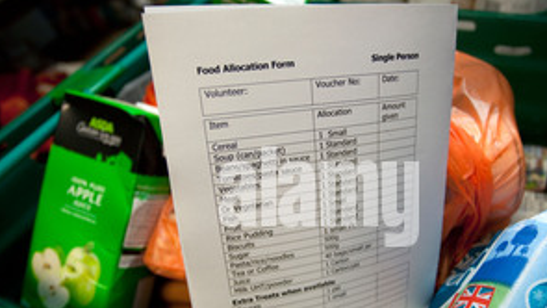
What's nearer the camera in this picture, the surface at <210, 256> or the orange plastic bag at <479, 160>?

surface at <210, 256>

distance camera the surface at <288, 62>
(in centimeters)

31.7

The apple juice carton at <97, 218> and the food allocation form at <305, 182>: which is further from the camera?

apple juice carton

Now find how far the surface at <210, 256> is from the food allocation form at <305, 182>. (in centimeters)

7.9

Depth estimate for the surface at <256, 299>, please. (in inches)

14.7

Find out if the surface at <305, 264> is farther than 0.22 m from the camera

Yes.

